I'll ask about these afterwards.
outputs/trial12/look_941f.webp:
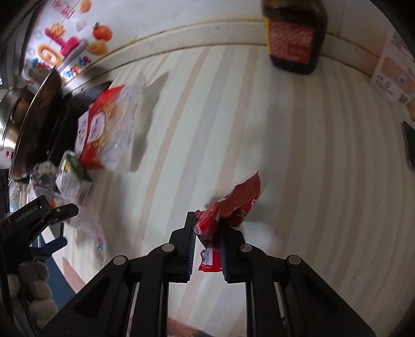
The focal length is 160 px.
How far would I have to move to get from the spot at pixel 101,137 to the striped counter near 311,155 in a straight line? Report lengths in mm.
288
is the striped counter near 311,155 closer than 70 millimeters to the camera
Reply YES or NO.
NO.
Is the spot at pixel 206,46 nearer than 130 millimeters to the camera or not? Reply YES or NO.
NO.
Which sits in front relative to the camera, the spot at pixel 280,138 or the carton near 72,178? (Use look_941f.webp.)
spot at pixel 280,138
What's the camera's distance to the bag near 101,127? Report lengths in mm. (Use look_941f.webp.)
221
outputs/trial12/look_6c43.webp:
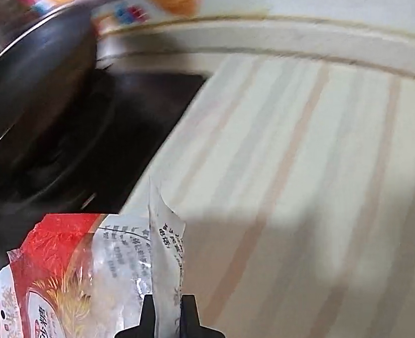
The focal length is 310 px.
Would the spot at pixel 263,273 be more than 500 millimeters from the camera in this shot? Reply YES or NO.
NO.
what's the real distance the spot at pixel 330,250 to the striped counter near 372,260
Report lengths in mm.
33
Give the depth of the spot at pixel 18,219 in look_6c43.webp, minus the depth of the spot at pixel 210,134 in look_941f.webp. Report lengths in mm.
208
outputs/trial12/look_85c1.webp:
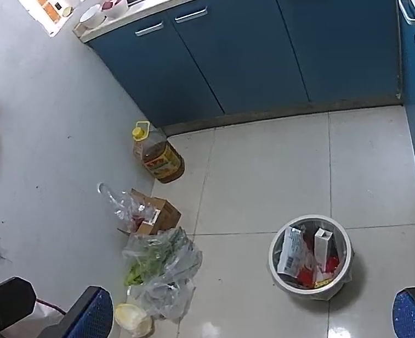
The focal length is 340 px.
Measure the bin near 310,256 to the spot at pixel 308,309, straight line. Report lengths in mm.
208
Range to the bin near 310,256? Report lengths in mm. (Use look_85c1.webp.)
1040
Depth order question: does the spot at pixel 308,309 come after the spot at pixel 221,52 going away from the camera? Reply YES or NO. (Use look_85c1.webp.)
NO.
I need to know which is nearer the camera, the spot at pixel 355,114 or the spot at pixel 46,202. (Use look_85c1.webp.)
spot at pixel 46,202
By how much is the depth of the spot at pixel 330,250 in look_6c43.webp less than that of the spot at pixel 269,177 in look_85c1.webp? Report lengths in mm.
1235
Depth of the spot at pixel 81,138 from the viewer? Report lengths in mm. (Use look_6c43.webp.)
322
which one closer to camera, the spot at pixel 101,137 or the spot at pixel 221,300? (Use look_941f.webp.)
spot at pixel 221,300
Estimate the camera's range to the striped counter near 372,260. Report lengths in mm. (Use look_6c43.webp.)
197
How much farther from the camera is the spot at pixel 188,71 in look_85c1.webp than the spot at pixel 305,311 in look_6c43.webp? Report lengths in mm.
1247
